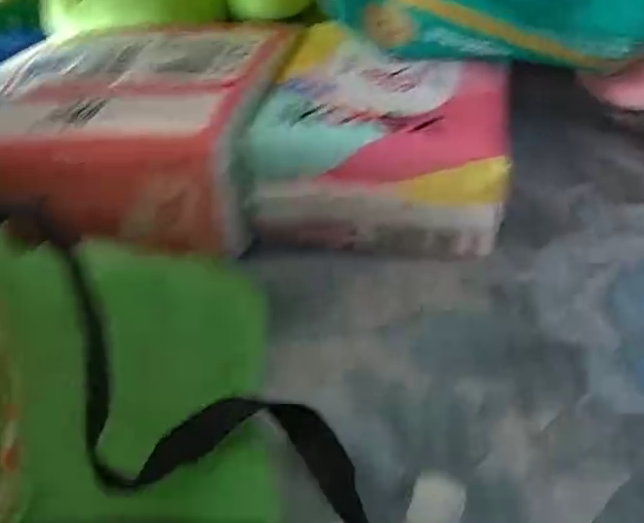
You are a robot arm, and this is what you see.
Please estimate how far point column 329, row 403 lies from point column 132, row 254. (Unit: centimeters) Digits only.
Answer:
6.9
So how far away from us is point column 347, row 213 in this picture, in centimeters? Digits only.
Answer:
17.4
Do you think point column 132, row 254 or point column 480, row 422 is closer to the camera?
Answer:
point column 480, row 422
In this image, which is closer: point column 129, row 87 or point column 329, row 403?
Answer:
point column 329, row 403
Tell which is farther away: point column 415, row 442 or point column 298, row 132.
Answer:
point column 298, row 132
